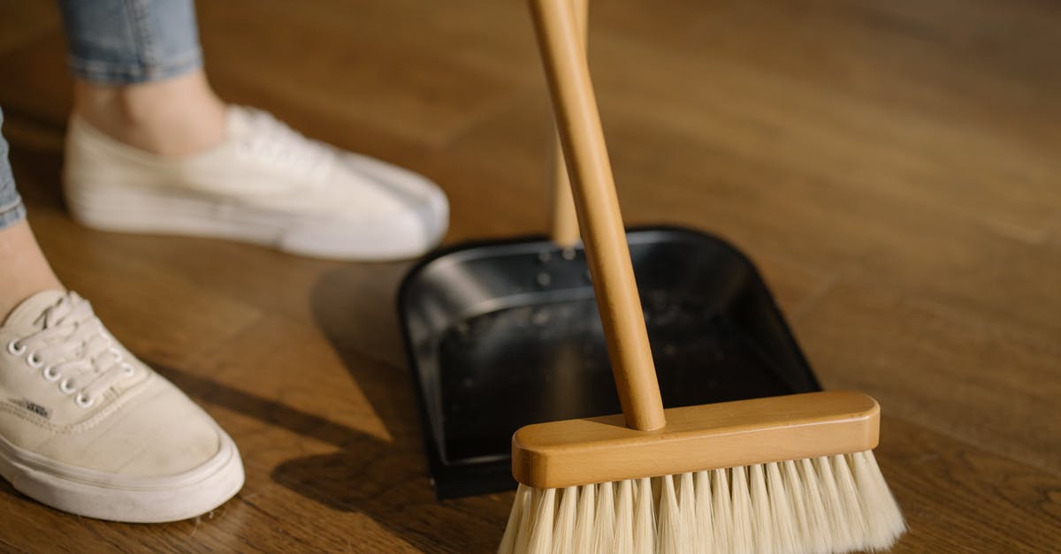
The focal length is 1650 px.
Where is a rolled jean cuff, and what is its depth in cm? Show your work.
Location: (133, 69)
Edges: (71, 72), (202, 66)
Size in pixels = sqrt((202 - 71)^2 + (72 - 66)^2) = 131 px
Physical size ≈ 8.7 cm
Depth = focal length * physical size / size in pixels = 1650 * 8.7 / 131 = 109.6 cm
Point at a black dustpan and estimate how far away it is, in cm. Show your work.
Location: (557, 348)
Edges: (410, 368), (776, 310)
Size in pixels = sqrt((776 - 410)^2 + (368 - 310)^2) = 371 px
Physical size ≈ 23.9 cm
Depth = focal length * physical size / size in pixels = 1650 * 23.9 / 371 = 106.3 cm
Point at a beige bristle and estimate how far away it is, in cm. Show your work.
Location: (715, 512)
Edges: (508, 524), (893, 502)
Size in pixels = sqrt((893 - 508)^2 + (524 - 502)^2) = 386 px
Physical size ≈ 20.5 cm
Depth = focal length * physical size / size in pixels = 1650 * 20.5 / 386 = 87.6 cm
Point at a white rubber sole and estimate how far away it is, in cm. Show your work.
Location: (246, 222)
Edges: (68, 203), (434, 244)
Size in pixels = sqrt((434 - 68)^2 + (244 - 203)^2) = 368 px
Physical size ≈ 25.7 cm
Depth = focal length * physical size / size in pixels = 1650 * 25.7 / 368 = 115.2 cm
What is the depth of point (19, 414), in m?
0.927
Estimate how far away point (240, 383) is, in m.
1.029
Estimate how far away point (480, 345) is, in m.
1.068
